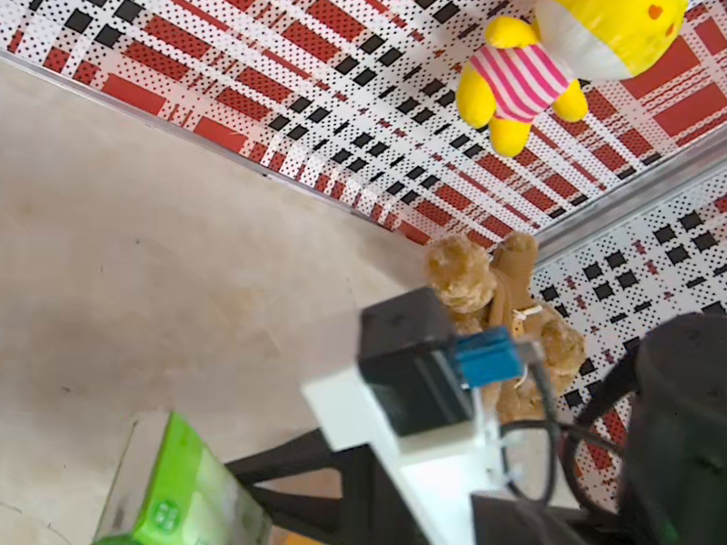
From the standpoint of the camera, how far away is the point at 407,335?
0.649ft

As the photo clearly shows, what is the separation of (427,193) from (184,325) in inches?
19.22

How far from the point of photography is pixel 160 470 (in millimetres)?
241

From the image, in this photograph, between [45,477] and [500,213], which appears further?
[500,213]

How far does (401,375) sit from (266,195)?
1.622ft

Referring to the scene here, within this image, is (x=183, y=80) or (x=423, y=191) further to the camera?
(x=423, y=191)

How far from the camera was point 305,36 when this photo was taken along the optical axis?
58.9 centimetres

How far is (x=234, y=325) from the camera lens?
1.748ft

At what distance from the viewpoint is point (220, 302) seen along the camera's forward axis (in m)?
0.529

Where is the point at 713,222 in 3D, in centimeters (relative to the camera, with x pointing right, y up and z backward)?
(44.1, 7.1, -94.0)

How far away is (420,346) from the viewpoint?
0.632ft

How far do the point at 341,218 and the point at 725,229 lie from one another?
510mm

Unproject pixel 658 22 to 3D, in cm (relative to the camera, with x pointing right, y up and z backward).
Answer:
(23.0, 19.2, -54.8)

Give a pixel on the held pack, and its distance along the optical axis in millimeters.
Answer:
(185, 515), 242 millimeters

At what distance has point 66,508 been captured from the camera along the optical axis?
344mm

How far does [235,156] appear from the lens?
68.4 centimetres

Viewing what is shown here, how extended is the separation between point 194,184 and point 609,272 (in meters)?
0.665

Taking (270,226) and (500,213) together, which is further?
(500,213)
